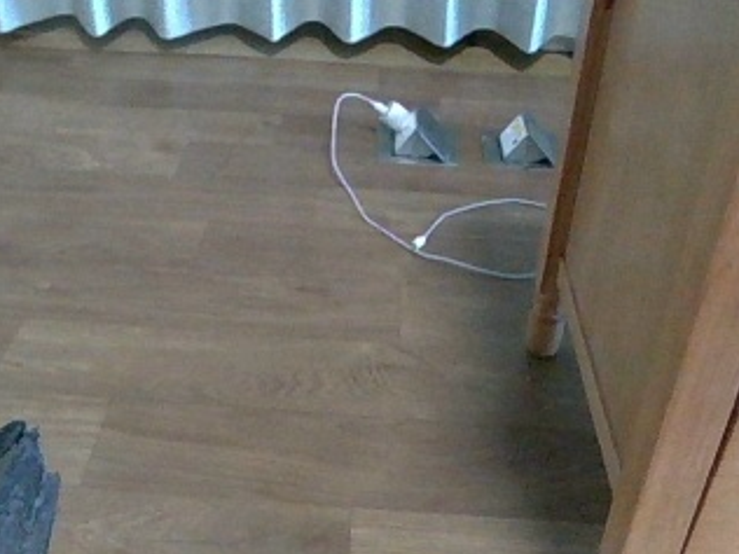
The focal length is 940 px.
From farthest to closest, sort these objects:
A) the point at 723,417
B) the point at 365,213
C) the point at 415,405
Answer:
the point at 365,213 → the point at 415,405 → the point at 723,417

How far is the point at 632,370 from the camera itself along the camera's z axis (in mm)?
641

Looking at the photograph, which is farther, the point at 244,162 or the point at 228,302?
the point at 244,162

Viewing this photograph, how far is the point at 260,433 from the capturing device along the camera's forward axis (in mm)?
893

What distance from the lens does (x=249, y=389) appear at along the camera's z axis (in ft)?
3.109

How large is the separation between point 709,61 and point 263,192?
851mm

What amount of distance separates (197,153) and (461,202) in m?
0.399

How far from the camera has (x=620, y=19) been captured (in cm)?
72.0

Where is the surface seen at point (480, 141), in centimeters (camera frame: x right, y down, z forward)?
(17.2, -21.1, 145.8)

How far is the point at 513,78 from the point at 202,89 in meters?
0.557

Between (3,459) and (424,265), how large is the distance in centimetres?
107.1

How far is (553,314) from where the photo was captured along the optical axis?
0.989 meters

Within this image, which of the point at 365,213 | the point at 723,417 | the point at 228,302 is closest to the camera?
the point at 723,417

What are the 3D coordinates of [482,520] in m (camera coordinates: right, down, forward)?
(0.098, 0.212, 0.817)

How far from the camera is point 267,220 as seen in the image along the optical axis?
4.015 feet

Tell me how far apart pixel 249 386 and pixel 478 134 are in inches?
27.43

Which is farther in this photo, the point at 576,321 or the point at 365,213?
the point at 365,213

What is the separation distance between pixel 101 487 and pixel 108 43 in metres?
1.138

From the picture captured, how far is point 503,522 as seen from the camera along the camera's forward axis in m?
0.816

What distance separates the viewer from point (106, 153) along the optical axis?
4.469 feet

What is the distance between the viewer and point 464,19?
170.2cm

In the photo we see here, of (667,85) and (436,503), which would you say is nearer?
(667,85)

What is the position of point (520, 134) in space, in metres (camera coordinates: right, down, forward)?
(0.228, -0.216, 1.426)
